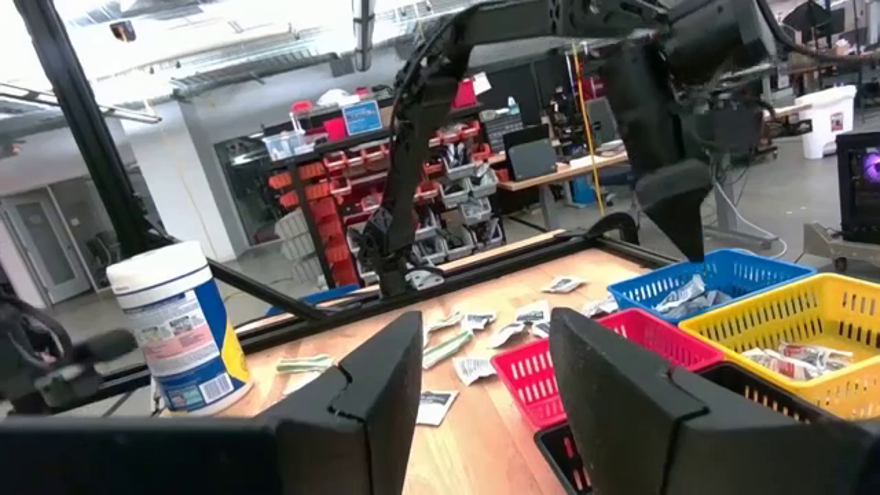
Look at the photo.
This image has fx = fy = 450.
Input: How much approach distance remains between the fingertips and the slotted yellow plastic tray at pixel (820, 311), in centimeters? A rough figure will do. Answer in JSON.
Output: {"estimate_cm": 25}
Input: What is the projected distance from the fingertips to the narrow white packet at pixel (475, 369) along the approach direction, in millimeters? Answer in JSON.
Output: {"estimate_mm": 324}
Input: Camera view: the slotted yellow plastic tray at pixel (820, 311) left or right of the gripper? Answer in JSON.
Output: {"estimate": "right"}
